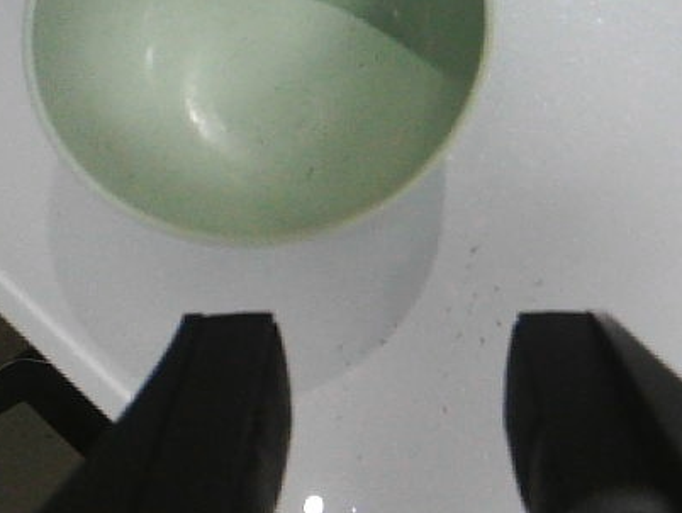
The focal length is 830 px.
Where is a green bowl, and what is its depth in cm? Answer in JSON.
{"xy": [257, 24], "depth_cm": 28.0}
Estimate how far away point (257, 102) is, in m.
0.276
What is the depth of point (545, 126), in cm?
28.1
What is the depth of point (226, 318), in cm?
10.7
